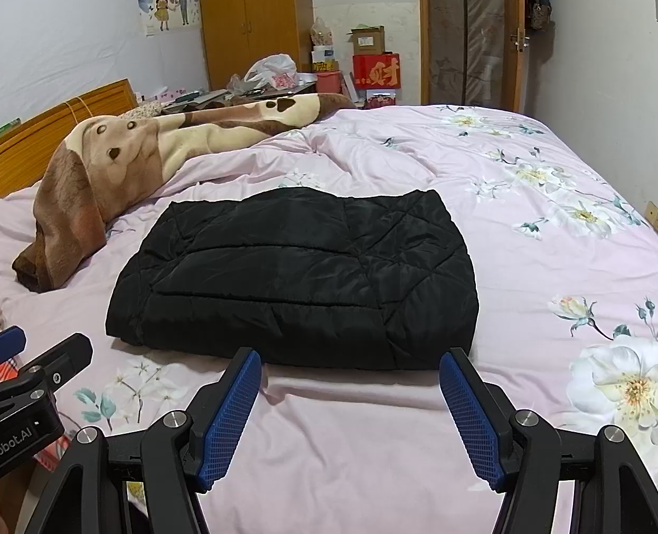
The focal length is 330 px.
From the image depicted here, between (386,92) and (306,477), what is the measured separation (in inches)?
113.20

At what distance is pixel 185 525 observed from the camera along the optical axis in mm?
43

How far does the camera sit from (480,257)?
50.0 cm

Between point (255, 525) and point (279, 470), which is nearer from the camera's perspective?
point (255, 525)

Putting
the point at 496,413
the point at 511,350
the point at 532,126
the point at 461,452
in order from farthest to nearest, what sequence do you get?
1. the point at 532,126
2. the point at 511,350
3. the point at 461,452
4. the point at 496,413

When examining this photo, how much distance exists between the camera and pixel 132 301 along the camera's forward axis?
405 mm

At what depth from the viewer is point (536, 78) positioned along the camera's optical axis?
200.0 cm

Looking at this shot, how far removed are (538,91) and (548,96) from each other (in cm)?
20.8

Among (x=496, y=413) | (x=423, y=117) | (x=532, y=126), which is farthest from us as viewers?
(x=423, y=117)

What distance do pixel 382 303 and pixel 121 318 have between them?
0.36 m

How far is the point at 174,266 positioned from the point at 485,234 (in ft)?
1.72

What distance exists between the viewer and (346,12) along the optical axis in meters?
2.22

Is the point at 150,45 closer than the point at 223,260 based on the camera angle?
No

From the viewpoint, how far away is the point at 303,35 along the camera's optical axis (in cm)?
211.5

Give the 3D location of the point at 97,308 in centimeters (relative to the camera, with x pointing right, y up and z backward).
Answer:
(-43.3, -7.6, -49.3)

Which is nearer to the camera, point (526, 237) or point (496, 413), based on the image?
point (496, 413)

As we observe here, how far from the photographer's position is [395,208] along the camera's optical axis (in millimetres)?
446

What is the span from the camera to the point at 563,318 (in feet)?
1.20

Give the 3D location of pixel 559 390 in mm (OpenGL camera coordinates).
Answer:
(266, -145, -289)

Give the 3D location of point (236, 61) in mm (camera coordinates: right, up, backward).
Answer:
(-771, 1649, -2171)

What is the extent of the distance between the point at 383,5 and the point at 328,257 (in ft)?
9.50

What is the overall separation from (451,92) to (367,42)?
1.01 metres

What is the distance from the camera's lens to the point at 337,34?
2350 millimetres
